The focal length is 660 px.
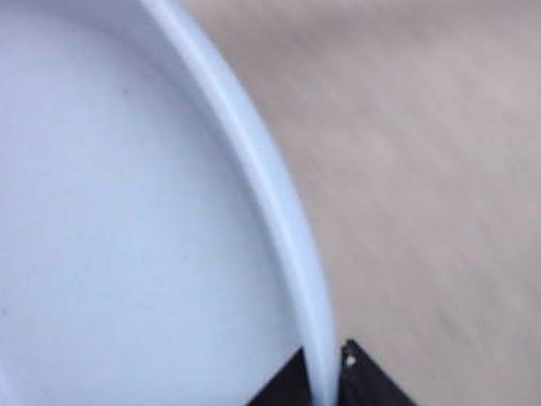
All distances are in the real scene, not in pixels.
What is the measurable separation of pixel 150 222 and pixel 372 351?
285 mm

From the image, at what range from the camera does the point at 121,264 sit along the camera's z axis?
0.167 meters

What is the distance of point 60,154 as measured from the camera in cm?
16.8

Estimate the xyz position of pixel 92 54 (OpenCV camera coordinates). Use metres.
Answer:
(-0.039, -0.033, 0.152)

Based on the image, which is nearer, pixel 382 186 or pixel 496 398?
pixel 496 398

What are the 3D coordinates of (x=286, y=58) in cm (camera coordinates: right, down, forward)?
(1.5, -13.5, 62.3)

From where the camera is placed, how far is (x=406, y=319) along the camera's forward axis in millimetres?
417

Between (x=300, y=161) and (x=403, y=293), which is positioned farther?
(x=300, y=161)

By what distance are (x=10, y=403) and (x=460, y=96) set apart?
16.45 inches

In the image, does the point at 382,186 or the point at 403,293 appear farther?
the point at 382,186

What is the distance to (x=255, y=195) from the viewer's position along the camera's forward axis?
106 millimetres

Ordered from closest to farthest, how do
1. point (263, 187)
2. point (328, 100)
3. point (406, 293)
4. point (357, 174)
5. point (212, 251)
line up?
point (263, 187) → point (212, 251) → point (406, 293) → point (357, 174) → point (328, 100)

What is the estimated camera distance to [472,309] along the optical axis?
40.6cm

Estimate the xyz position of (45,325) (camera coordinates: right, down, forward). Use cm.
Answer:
(-6.3, 3.5, 19.0)

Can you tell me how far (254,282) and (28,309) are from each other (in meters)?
0.083

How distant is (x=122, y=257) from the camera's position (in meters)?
0.166

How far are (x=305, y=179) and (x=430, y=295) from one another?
15.0cm

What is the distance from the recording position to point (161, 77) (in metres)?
0.144

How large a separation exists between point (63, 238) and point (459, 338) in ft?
0.947

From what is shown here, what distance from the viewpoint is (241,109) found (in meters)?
0.108

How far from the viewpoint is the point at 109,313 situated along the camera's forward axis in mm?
174

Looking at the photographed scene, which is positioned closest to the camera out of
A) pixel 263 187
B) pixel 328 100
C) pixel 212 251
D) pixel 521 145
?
pixel 263 187

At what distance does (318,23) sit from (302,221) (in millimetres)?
563
